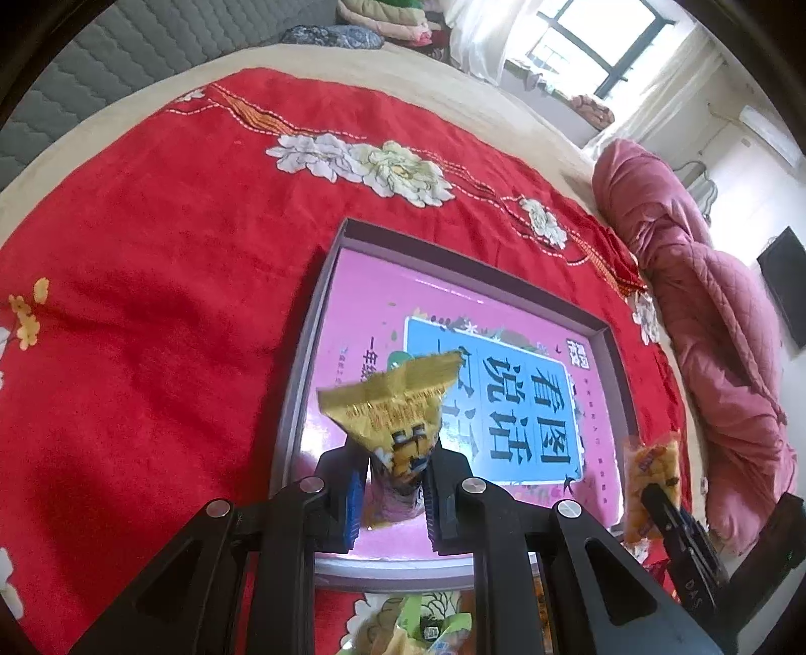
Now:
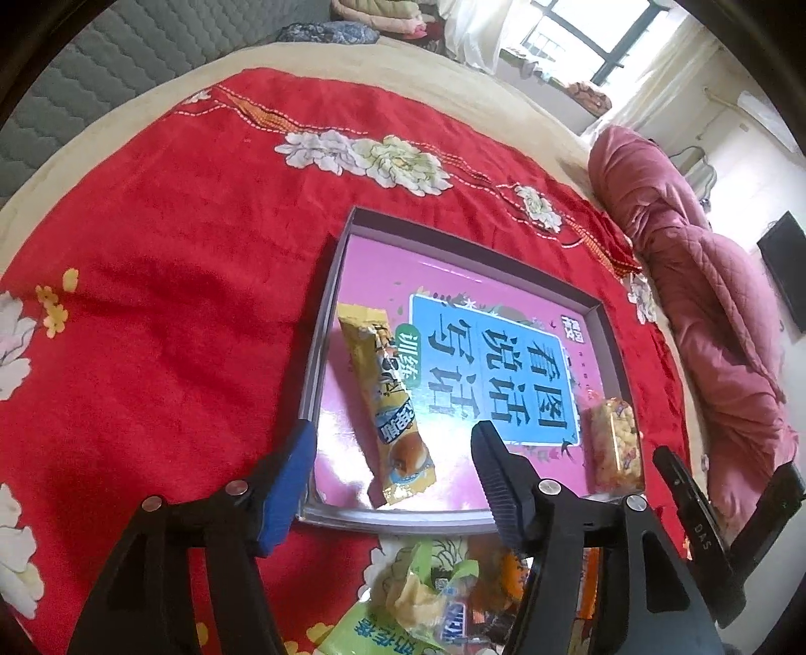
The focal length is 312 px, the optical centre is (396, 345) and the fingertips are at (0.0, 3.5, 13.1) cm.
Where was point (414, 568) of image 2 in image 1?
[402, 622]
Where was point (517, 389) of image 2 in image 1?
[519, 423]
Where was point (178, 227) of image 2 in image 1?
[156, 238]
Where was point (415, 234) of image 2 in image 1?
[412, 249]
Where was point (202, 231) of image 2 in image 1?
[181, 243]
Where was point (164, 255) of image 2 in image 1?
[139, 269]
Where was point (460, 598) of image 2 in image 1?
[450, 649]
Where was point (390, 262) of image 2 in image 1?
[384, 280]
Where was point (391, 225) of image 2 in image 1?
[387, 239]
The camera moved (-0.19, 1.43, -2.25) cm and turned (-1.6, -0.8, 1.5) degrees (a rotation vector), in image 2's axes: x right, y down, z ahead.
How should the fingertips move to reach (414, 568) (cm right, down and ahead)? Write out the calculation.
In image 1: (402, 622)
Lens distortion: too large to triangulate
Depth by eye ≈ 13.8 cm
Right of the camera ≈ 1.0 cm
Down from the camera ≈ 12.2 cm
From the fingertips = (right, down, depth) - fingertips = (1.0, 12.2, 13.8) - (0.0, 3.5, 13.1) = (1.0, 8.7, 0.7) cm
Between the fingers? no
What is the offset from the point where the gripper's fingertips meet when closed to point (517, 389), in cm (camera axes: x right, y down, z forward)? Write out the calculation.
In image 1: (519, 423)
Lens distortion: too large to triangulate
Depth by eye ≈ 23.7 cm
Right of the camera ≈ 9.7 cm
Down from the camera ≈ 3.5 cm
From the fingertips = (right, down, depth) - fingertips = (9.7, 3.5, 23.7) - (0.0, 3.5, 13.1) = (9.7, 0.0, 10.6) cm
Between the fingers? no
